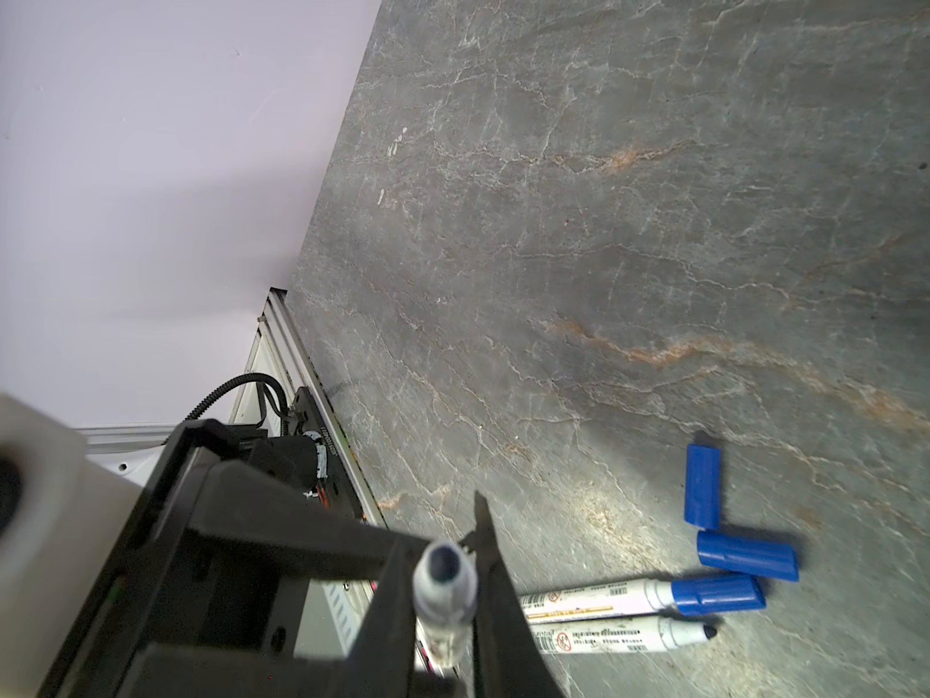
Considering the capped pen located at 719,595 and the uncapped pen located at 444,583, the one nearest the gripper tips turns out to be the uncapped pen.
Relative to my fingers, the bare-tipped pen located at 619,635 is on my right.
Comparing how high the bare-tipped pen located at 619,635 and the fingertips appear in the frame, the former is lower.
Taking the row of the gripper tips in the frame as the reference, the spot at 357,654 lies below it.
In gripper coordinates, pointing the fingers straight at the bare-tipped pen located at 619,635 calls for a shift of 92 millimetres right and 131 millimetres down.
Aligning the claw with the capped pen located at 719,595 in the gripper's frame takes 124 millimetres right and 86 millimetres down.
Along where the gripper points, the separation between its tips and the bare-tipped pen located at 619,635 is 52 millimetres.
